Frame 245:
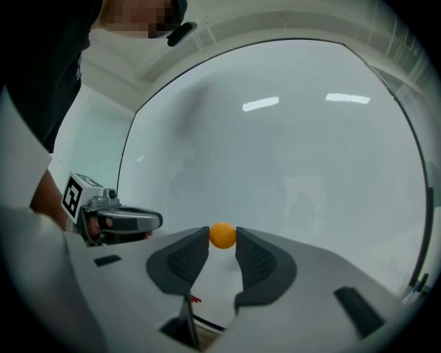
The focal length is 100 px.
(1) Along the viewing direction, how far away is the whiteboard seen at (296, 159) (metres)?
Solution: Approximately 0.144 m
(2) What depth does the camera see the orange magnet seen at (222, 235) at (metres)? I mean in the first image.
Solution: Approximately 0.102 m
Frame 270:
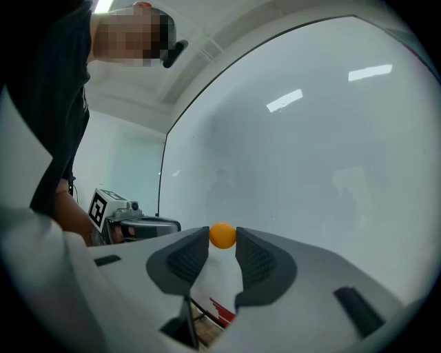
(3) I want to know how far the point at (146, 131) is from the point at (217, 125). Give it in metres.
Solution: Approximately 1.820 m
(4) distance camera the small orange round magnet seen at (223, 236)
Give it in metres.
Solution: Approximately 0.102 m
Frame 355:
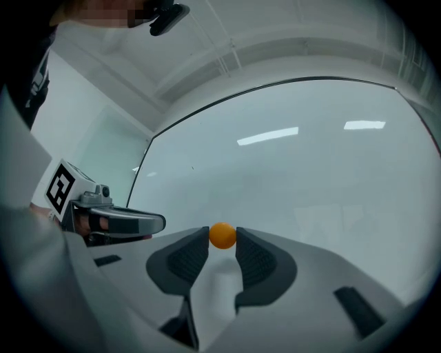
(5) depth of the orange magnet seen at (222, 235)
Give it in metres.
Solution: Approximately 0.098 m
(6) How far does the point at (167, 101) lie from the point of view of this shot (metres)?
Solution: Approximately 1.777 m
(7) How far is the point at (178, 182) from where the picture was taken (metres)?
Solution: Approximately 0.254 m
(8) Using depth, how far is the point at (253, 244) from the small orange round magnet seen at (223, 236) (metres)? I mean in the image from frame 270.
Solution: Approximately 0.039 m
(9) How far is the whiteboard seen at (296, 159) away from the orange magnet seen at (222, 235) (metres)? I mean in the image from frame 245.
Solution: Approximately 0.154 m
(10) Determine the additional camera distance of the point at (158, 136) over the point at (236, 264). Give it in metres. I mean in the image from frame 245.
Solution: Approximately 0.159 m
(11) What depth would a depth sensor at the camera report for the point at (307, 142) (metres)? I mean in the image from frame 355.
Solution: Approximately 0.144 m
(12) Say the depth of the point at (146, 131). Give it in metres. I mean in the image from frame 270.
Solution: Approximately 1.465 m
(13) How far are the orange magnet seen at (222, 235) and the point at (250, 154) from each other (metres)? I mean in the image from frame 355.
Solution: Approximately 0.145 m
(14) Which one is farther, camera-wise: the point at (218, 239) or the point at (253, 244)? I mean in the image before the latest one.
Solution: The point at (218, 239)
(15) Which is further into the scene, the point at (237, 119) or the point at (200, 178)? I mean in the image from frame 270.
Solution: The point at (200, 178)
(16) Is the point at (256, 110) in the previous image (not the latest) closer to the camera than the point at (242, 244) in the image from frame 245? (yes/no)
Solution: No
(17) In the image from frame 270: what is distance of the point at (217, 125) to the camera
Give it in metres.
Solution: Approximately 0.285 m
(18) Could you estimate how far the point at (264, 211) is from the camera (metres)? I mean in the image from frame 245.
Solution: Approximately 0.154 m
